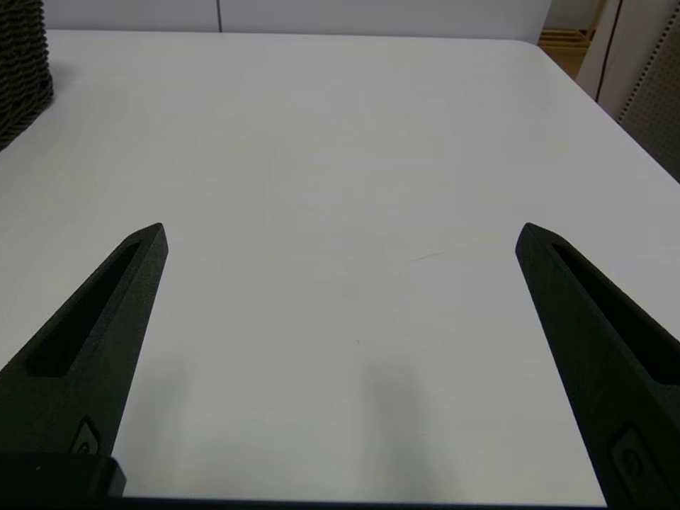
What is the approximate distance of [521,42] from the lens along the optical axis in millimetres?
607

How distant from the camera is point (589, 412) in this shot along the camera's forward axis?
0.098 m

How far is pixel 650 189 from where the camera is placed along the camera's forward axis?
0.361m

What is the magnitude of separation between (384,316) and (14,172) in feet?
0.991

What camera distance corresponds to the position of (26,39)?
0.367m

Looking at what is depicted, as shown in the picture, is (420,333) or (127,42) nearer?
(420,333)

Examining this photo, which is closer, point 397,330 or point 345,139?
point 397,330

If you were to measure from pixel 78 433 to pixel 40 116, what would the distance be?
0.430 metres

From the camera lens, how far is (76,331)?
0.289 feet

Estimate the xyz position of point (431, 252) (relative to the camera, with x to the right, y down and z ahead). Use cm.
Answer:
(5.6, -0.2, 29.1)

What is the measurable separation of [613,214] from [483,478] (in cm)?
22.7

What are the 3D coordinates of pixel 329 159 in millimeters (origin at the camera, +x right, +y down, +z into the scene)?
(-10, -77, 368)

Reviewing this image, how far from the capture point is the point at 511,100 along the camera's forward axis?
1.541ft

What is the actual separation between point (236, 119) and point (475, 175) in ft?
0.700

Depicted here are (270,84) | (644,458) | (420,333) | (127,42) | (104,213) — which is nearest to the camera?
(644,458)

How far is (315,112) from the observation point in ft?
1.405

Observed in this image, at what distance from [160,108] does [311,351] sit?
312 millimetres

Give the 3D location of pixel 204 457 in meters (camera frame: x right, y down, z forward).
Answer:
(-0.056, 0.084, 0.184)

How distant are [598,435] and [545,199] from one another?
0.276m

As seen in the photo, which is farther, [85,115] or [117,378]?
[85,115]

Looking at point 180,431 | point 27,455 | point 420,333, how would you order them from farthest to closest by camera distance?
point 420,333 → point 180,431 → point 27,455

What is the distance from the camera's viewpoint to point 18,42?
0.357m

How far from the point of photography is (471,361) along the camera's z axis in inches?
9.12
